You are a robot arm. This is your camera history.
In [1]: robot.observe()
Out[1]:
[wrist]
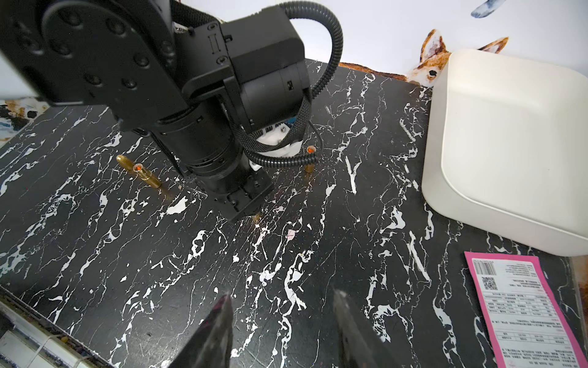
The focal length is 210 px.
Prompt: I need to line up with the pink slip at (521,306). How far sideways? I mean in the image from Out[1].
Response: right by 343 mm

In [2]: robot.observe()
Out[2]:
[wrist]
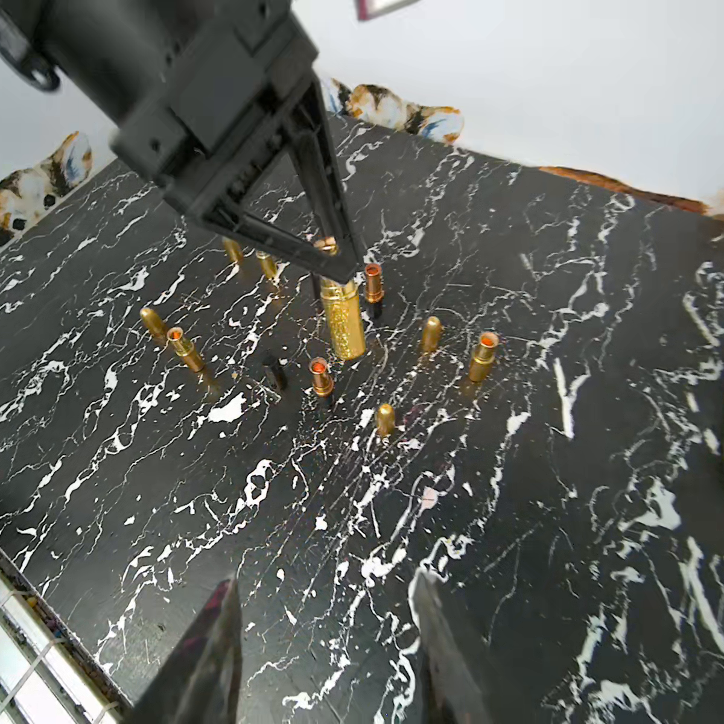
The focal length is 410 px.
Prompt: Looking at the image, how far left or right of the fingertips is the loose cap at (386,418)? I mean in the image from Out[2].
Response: right by 48 mm

